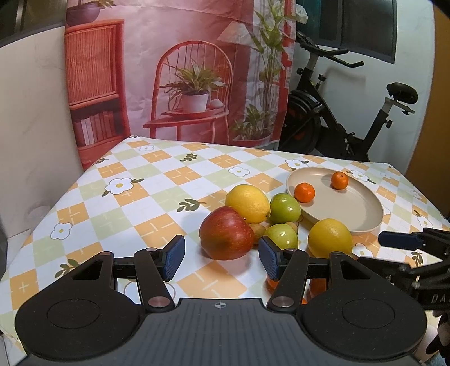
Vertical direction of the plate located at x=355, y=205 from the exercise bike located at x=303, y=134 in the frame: down
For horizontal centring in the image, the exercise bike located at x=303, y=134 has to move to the left.
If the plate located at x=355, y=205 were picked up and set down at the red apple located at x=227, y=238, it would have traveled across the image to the left.
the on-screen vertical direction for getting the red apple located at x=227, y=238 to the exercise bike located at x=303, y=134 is up
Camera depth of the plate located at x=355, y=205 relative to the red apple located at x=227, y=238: farther.
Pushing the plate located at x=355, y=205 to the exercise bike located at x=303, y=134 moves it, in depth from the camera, farther
